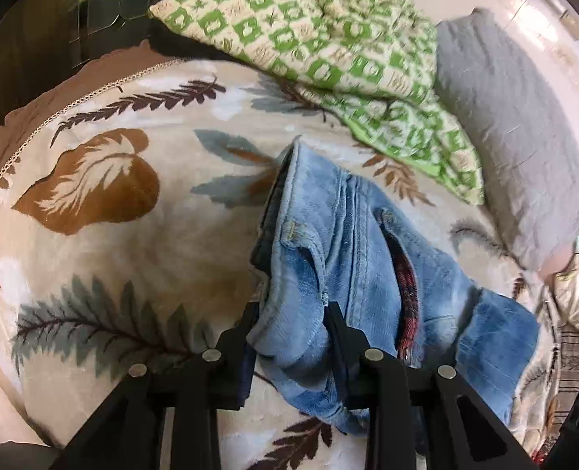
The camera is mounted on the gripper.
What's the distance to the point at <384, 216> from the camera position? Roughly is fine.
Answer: 18 cm
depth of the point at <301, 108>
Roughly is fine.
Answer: 30 cm
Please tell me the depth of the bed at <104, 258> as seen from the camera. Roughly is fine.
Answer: 13 cm
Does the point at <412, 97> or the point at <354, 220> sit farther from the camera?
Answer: the point at <412, 97>
